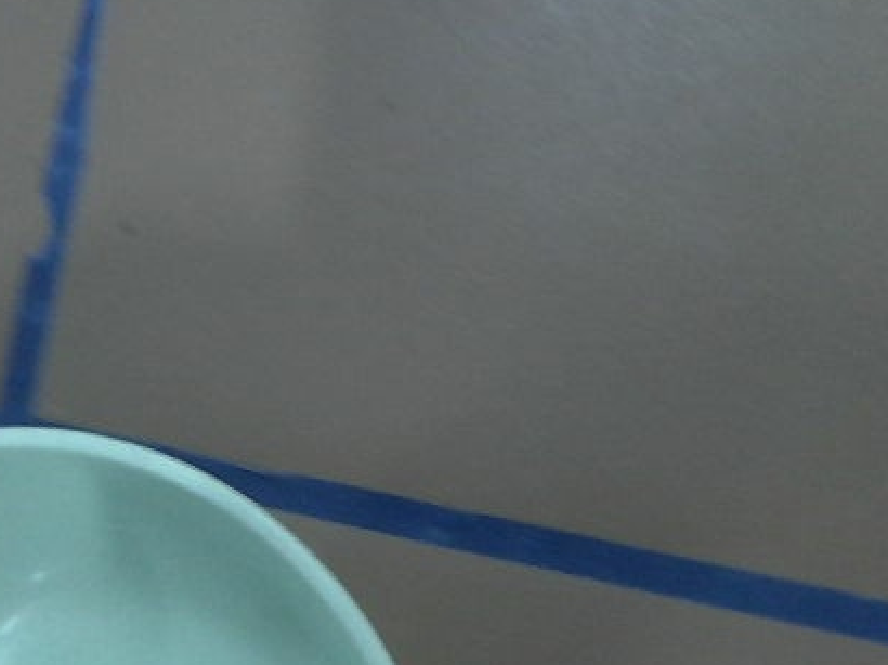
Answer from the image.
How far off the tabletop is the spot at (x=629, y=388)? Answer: 0.0 inches
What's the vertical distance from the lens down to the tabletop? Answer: 9.7 inches
